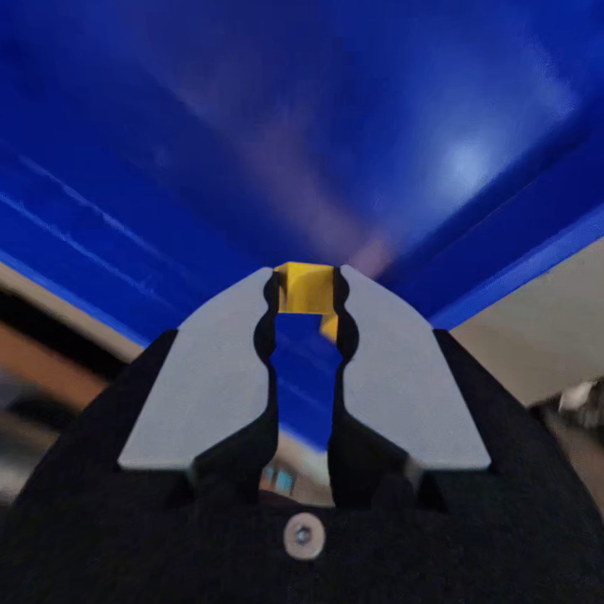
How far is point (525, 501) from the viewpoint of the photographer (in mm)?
56

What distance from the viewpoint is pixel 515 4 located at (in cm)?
14.6

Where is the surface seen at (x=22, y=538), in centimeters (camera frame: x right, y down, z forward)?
(-4.2, 3.6, 5.4)

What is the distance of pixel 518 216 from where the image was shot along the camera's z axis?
0.603 ft

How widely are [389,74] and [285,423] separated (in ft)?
0.627

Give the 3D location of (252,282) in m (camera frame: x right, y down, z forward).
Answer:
(-0.016, -0.006, 0.115)

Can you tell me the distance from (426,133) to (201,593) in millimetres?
205

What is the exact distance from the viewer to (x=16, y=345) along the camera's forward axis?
32.0cm

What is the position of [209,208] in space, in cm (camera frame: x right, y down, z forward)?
(-6.2, -6.3, 23.4)

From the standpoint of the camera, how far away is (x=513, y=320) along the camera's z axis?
24.6cm

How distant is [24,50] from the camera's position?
0.637 ft

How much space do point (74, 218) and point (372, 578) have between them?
19.9 centimetres

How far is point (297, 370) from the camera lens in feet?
0.702

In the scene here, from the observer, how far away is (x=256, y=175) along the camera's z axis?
0.214m

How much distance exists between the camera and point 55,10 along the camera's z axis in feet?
0.590
